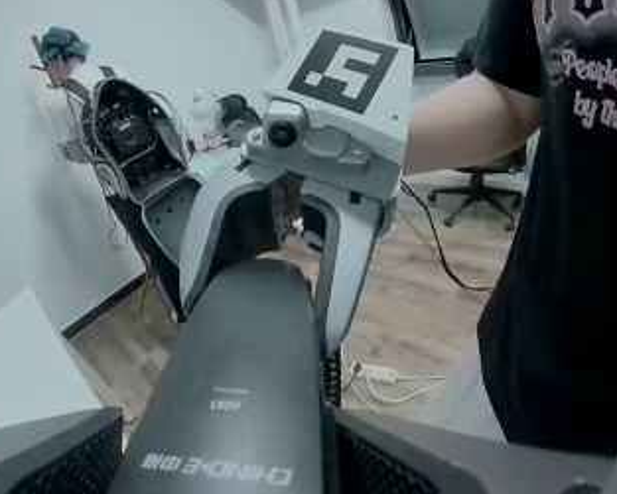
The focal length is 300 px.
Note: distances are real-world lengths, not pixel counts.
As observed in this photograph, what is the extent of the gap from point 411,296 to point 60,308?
84.79 inches

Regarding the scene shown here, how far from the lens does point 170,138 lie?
106.8cm

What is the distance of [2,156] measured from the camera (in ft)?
3.597

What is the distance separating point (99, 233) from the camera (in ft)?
5.440

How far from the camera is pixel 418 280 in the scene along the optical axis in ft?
5.380

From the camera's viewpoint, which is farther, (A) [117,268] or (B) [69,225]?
(A) [117,268]

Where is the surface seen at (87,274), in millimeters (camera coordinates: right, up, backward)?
(-1463, -171, -1616)

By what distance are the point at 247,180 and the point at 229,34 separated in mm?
2836

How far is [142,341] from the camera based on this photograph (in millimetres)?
1470

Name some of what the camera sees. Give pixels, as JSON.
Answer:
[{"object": "handset", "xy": [235, 422]}]

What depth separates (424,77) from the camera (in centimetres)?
256.2

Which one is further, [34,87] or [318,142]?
[34,87]

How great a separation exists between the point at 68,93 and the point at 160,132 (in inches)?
16.21

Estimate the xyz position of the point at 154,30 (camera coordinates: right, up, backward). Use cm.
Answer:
(-102.1, 164.1, -173.0)

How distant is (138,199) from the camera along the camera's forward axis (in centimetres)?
97.3

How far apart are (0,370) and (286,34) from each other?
2.920 m

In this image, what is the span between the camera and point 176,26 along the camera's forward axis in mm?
1861

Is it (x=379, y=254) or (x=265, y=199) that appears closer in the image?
(x=265, y=199)
